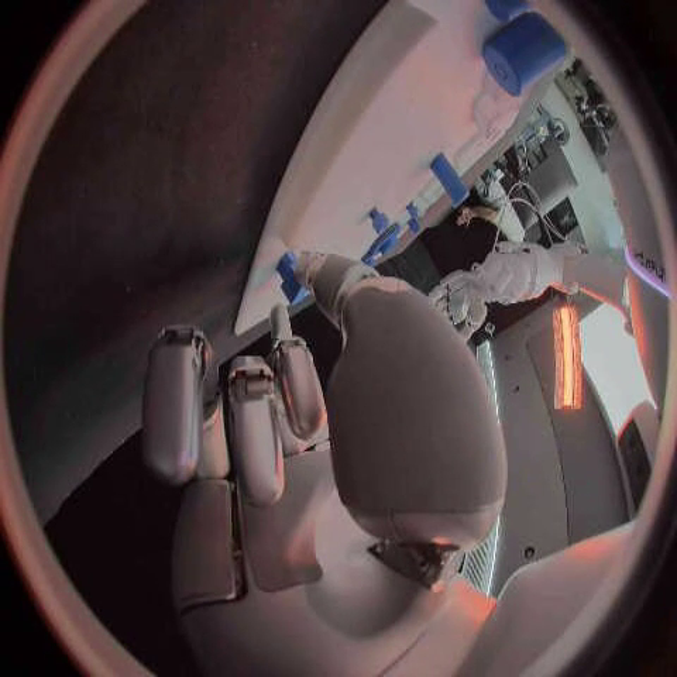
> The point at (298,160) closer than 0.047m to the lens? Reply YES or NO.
NO
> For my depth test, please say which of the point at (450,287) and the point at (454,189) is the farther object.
the point at (450,287)
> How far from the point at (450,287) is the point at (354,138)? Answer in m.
0.45m
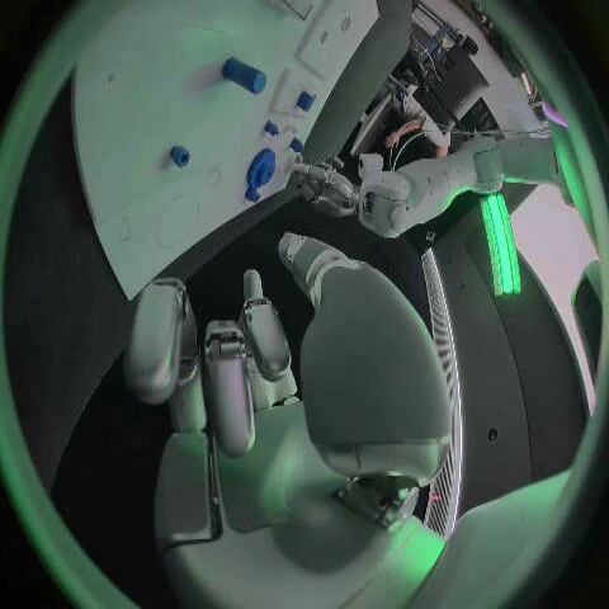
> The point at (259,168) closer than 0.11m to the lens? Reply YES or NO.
NO
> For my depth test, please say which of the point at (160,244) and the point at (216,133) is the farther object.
the point at (160,244)
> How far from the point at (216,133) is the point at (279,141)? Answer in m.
0.15m
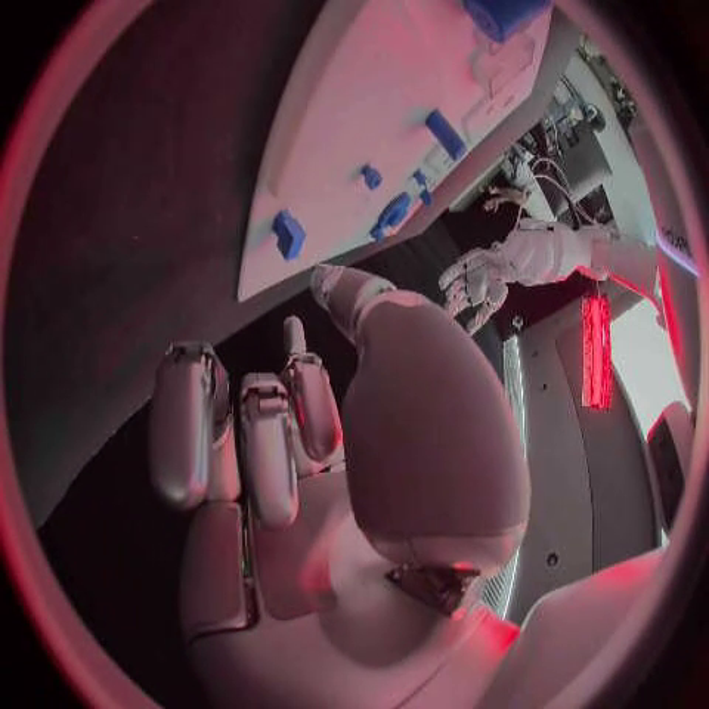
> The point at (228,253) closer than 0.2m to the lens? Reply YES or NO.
YES
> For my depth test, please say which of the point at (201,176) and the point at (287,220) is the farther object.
the point at (287,220)
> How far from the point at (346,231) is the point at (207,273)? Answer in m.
0.17m
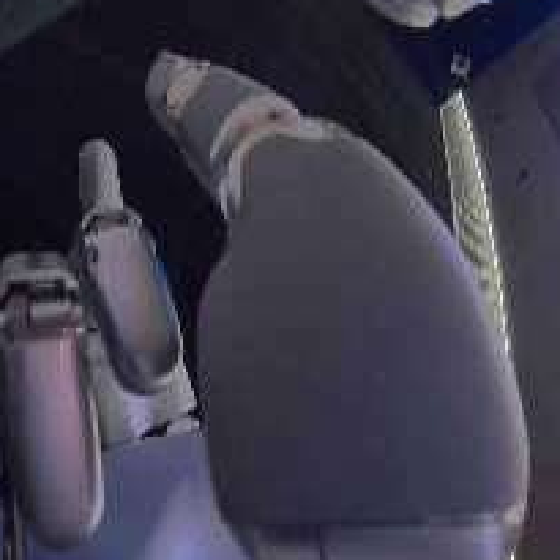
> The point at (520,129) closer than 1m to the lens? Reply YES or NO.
NO
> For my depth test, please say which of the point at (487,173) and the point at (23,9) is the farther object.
the point at (487,173)
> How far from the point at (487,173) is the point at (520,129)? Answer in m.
0.29m
